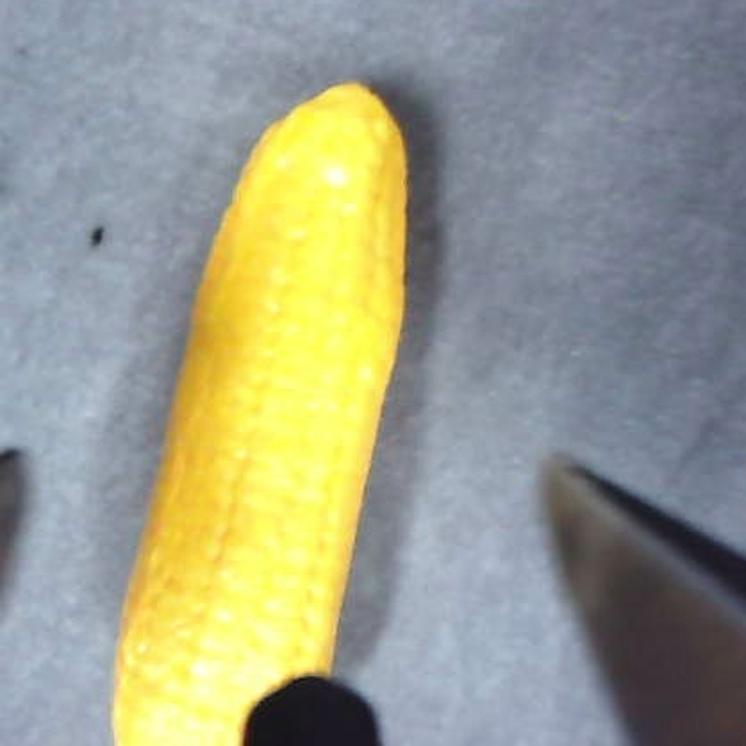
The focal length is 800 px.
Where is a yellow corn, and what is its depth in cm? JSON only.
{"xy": [232, 611], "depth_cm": 13.9}
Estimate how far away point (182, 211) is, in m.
0.177
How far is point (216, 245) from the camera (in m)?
0.158
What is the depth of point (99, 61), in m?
0.177
